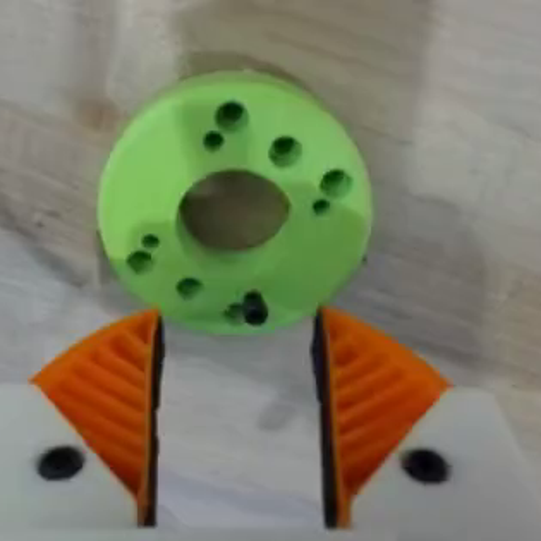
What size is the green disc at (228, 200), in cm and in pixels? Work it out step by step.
Physical size ≈ 8.7 cm
Opposite edges: (140, 112), (327, 299)
Apparent size = √((327 - 140)² + (299 - 112)²) = 264 px
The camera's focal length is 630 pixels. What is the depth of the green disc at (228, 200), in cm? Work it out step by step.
Depth = focal length × physical size / apparent size = 630 × 8.7 / 264 = 20.8 cm
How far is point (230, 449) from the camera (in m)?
0.28
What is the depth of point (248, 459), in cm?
28.6
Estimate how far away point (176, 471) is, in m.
0.29
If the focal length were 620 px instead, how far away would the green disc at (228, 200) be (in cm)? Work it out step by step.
Depth = focal length × physical size / apparent size = 620 × 8.7 / 264 = 20.4 cm
